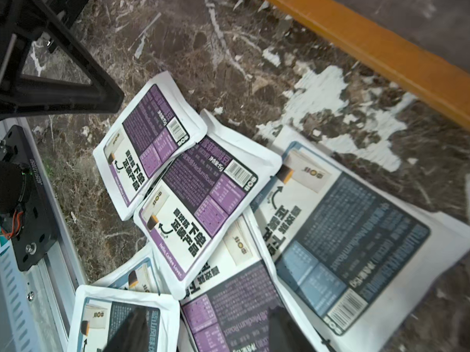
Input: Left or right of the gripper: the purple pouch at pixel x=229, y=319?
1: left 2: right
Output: 2
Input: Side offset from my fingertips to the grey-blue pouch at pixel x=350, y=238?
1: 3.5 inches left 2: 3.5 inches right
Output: 2
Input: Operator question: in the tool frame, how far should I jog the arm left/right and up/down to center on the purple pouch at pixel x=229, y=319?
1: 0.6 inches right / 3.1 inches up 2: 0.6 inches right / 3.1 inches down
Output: 2
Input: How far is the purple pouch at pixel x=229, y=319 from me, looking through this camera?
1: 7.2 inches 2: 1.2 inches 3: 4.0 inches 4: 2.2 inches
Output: 1
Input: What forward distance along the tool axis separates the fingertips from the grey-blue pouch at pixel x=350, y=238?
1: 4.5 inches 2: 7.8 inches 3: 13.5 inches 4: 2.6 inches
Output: 4
